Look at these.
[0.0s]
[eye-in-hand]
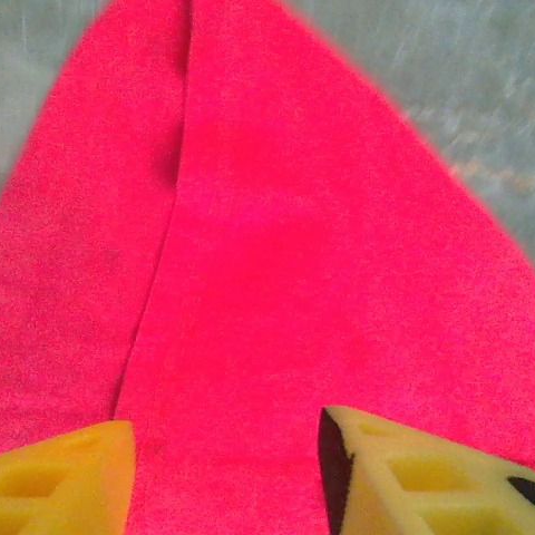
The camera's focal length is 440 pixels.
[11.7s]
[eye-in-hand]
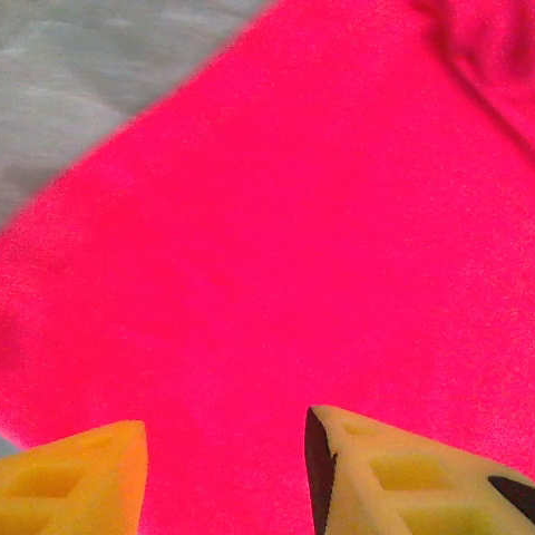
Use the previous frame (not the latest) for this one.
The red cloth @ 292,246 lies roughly 4.9 in from the fingertips.
